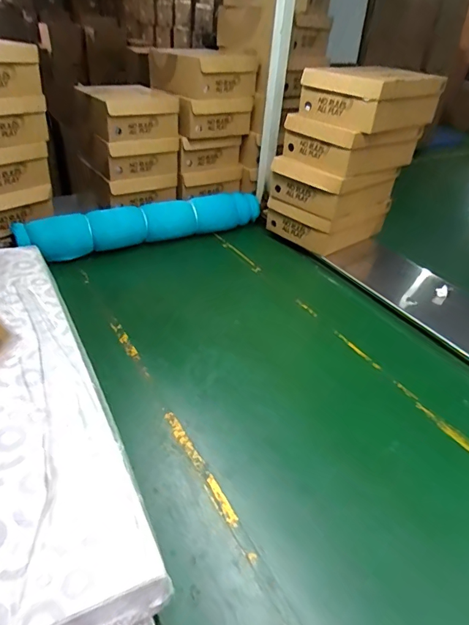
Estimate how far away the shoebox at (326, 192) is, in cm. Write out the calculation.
Edges: (270, 183), (390, 198)
True size ≈ 36.9 cm
Apparent size = √((390 − 270)² + (198 − 183)²) = 121 px
Focal length ≈ 440 px
Distance = focal length × true size / apparent size = 440 × 36.9 / 121 = 134.2 cm
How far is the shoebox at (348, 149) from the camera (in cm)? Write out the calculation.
Edges: (283, 141), (412, 156)
True size ≈ 38.5 cm
Apparent size = √((412 − 283)² + (156 − 141)²) = 130 px
Distance = focal length × true size / apparent size = 440 × 38.5 / 130 = 130.3 cm
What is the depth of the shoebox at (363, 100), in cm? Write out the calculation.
Edges: (301, 90), (437, 107)
True size ≈ 38.1 cm
Apparent size = √((437 − 301)² + (107 − 90)²) = 137 px
Distance = focal length × true size / apparent size = 440 × 38.1 / 137 = 122.4 cm
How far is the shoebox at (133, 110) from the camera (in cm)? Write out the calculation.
Edges: (75, 114), (178, 112)
True size ≈ 34.8 cm
Apparent size = √((178 − 75)² + (114 − 112)²) = 103 px
Distance = focal length × true size / apparent size = 440 × 34.8 / 103 = 148.7 cm
